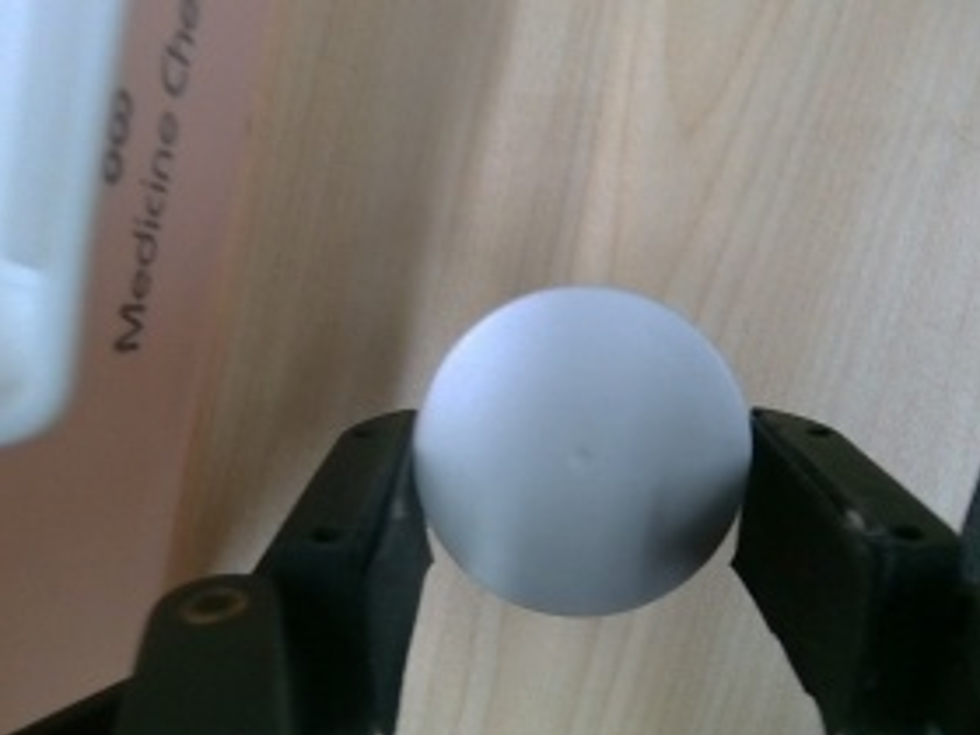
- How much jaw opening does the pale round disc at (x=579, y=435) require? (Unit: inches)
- approximately 1.6 inches
